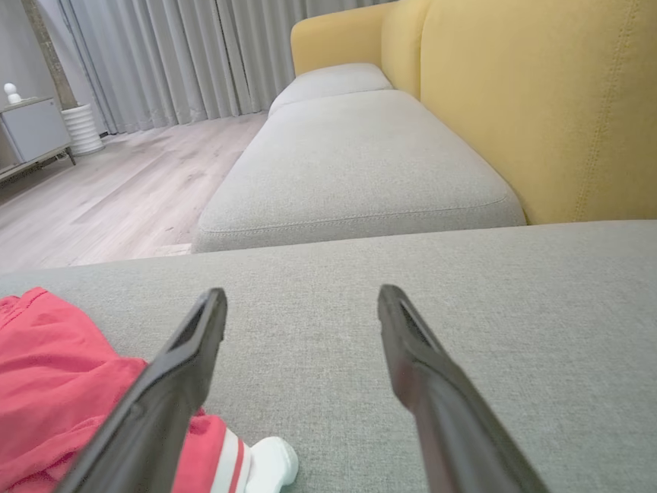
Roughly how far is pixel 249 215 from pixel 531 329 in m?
0.460

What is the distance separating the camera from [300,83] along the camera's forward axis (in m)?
2.190

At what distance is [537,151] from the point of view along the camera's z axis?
611 mm

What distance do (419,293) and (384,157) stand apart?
454 mm

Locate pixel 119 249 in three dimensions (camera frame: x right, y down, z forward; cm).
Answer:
(-79.2, 1.2, 135.9)

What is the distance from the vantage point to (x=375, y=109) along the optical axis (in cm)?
113.6

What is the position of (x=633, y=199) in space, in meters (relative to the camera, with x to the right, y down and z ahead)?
(0.394, -0.060, 0.513)

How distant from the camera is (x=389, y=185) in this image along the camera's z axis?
0.639 metres

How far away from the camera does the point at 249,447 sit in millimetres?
205

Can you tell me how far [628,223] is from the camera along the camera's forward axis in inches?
17.19

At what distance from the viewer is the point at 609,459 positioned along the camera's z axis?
201mm

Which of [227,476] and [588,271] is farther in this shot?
[588,271]

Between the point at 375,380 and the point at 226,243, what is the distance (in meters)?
0.426

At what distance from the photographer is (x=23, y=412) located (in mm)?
189

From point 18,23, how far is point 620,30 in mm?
3790

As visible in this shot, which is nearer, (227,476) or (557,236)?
(227,476)

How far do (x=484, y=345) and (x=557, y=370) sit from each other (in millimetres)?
46

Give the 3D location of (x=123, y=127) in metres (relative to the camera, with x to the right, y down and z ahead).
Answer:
(-2.064, -1.203, 3.683)

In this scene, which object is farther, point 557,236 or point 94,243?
point 94,243

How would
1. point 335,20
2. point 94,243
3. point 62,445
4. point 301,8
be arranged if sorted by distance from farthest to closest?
1. point 301,8
2. point 335,20
3. point 94,243
4. point 62,445

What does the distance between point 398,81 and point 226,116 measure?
91.30 inches

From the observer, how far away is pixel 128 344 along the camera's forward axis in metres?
0.308

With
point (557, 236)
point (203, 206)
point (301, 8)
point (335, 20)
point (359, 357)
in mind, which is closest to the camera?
point (359, 357)
